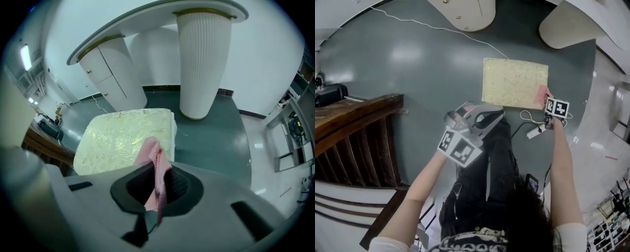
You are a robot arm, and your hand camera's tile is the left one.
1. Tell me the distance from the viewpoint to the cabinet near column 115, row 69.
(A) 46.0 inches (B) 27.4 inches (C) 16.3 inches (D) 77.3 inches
C
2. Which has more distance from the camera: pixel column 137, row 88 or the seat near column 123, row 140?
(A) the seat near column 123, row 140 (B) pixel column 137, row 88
B
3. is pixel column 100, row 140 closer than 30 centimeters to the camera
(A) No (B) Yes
B
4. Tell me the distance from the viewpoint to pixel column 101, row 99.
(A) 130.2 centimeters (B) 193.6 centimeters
A
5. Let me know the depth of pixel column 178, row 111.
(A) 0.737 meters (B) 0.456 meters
A
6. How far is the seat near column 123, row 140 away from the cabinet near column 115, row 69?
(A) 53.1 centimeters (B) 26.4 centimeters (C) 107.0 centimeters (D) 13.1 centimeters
A
